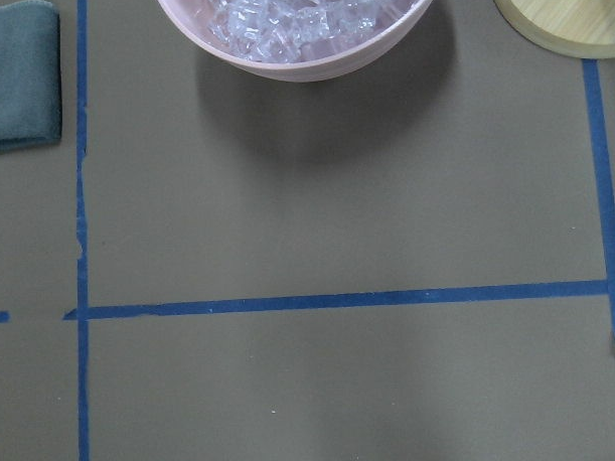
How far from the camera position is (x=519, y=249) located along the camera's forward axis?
0.32m

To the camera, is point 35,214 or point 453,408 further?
point 35,214

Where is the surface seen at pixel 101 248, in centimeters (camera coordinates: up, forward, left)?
(-1.5, 38.8, 17.1)

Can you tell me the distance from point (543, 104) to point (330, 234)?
0.582 ft

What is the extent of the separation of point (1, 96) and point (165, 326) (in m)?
0.25

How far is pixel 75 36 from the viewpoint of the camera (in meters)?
0.41

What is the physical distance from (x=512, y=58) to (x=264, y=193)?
20.8 centimetres

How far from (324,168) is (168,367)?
198 millimetres

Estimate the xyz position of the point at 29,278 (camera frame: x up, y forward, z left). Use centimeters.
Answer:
(-4.1, 39.9, 23.7)

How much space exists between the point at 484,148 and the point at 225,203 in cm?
19.9

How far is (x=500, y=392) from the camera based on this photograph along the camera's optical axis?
320 millimetres

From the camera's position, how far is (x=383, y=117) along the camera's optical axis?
0.35 metres

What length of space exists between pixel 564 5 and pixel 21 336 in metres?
0.49

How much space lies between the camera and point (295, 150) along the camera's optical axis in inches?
14.22

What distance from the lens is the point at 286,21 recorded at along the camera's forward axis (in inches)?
12.23

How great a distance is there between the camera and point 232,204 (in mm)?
368

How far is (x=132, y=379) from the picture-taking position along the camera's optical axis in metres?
0.37

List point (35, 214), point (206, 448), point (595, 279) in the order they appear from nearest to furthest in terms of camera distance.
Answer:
point (595, 279)
point (206, 448)
point (35, 214)

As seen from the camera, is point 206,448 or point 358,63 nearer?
point 358,63

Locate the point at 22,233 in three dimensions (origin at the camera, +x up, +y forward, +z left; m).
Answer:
(-0.002, 0.404, 0.246)

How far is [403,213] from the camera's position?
1.120ft

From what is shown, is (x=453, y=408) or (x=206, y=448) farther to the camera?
(x=206, y=448)

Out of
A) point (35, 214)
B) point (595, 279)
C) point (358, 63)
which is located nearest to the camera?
point (358, 63)
